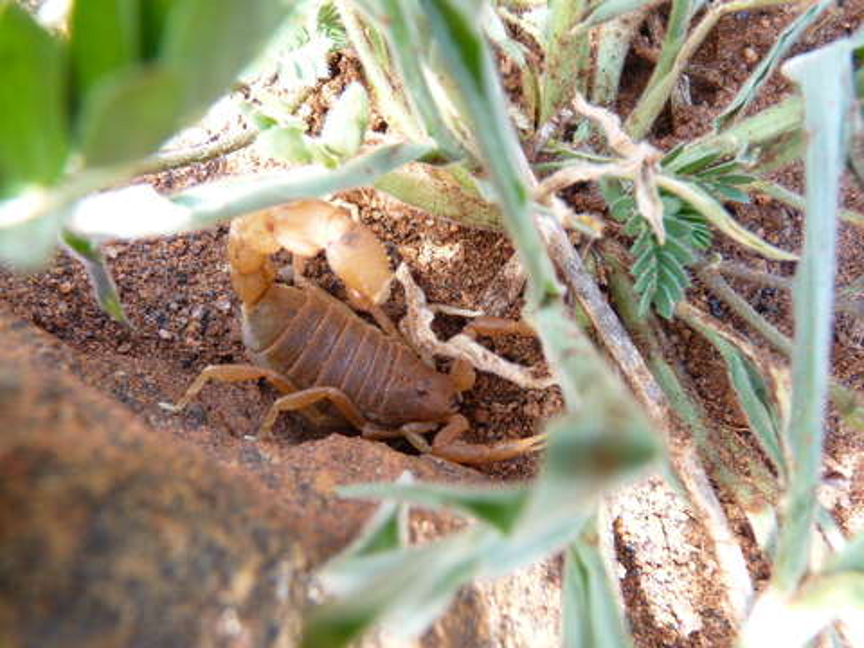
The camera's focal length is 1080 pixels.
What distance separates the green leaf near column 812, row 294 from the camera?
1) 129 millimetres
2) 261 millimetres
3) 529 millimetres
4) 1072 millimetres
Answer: 1) 129 millimetres
